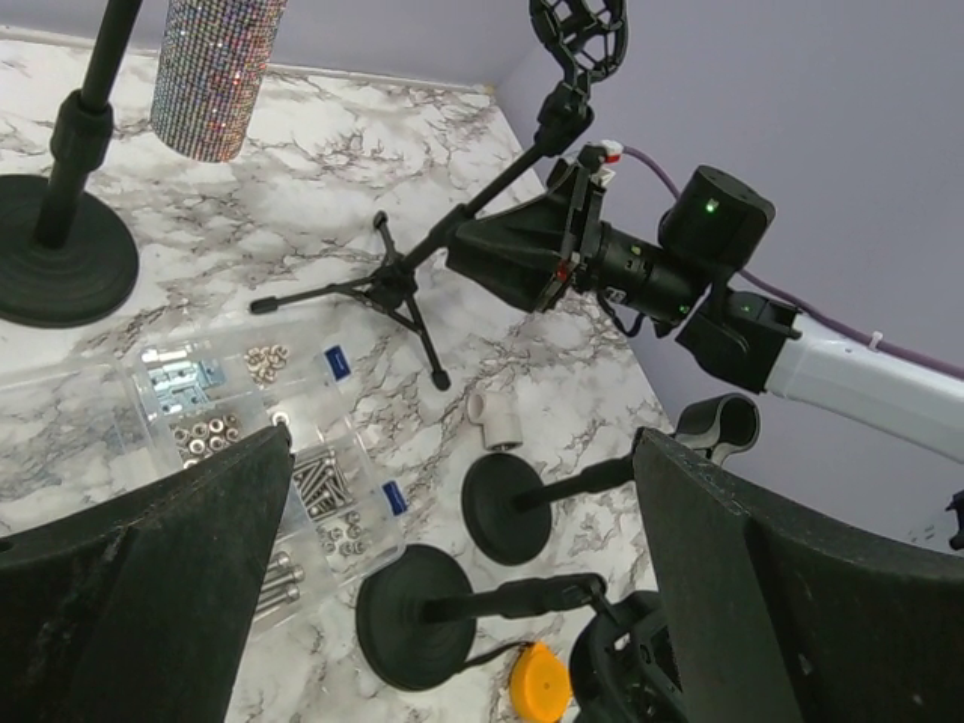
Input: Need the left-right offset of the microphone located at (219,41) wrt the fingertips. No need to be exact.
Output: Left: 97 millimeters.
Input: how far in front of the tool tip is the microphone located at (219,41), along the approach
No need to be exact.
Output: 161 millimeters.
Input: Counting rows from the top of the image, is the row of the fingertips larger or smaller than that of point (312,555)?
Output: Smaller.
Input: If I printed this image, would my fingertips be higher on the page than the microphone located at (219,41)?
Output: No.
